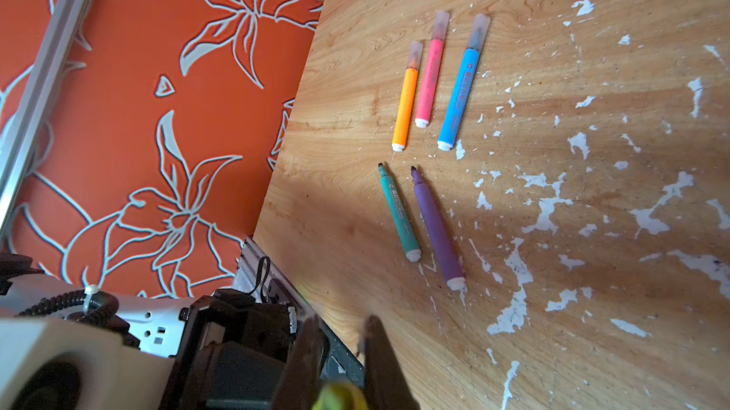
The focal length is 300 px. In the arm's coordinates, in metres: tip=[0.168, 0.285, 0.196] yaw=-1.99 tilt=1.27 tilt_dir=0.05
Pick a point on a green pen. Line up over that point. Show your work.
Green pen: pixel (397, 208)
Where the gripper would land: (578, 342)
Gap right in the image: about -0.121 m
Gap up in the image: about 0.122 m
Image right, in the arm's axes = (cos(yaw), sin(yaw)) = (cos(-1.99), sin(-1.99)) = (-0.407, -0.913)
Image up, in the arm's axes = (-sin(yaw), cos(yaw)) = (0.913, -0.407)
Move = gap right * image right + gap up * image up = -0.121 * (-0.407, -0.913) + 0.122 * (0.913, -0.407) = (0.161, 0.061) m
New position = tip + move = (0.168, 0.285) + (0.161, 0.061) = (0.329, 0.346) m
Length of the move = sqrt(0.161^2 + 0.061^2) = 0.172 m
Lined up to begin with (within 0.02 m)? 0.172 >= 0.02, so no
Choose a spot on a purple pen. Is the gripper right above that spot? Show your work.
Purple pen: pixel (445, 251)
Where the gripper would land: (578, 342)
Gap right in the image: about -0.073 m
Gap up in the image: about 0.068 m
Image right, in the arm's axes = (cos(yaw), sin(yaw)) = (cos(-1.99), sin(-1.99)) = (-0.407, -0.913)
Image up, in the arm's axes = (-sin(yaw), cos(yaw)) = (0.913, -0.407)
Move = gap right * image right + gap up * image up = -0.073 * (-0.407, -0.913) + 0.068 * (0.913, -0.407) = (0.092, 0.039) m
New position = tip + move = (0.168, 0.285) + (0.092, 0.039) = (0.260, 0.324) m
Length of the move = sqrt(0.092^2 + 0.039^2) = 0.100 m
Lined up (within 0.02 m)? 0.100 >= 0.02, so no
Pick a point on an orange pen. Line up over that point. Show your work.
Orange pen: pixel (406, 100)
Where the gripper would land: (578, 342)
Gap right in the image: about -0.086 m
Gap up in the image: about 0.242 m
Image right, in the arm's axes = (cos(yaw), sin(yaw)) = (cos(-1.99), sin(-1.99)) = (-0.407, -0.913)
Image up, in the arm's axes = (-sin(yaw), cos(yaw)) = (0.913, -0.407)
Move = gap right * image right + gap up * image up = -0.086 * (-0.407, -0.913) + 0.242 * (0.913, -0.407) = (0.256, -0.020) m
New position = tip + move = (0.168, 0.285) + (0.256, -0.020) = (0.424, 0.265) m
Length of the move = sqrt(0.256^2 + (-0.020)^2) = 0.257 m
Lined up to begin with (within 0.02 m)? 0.257 >= 0.02, so no
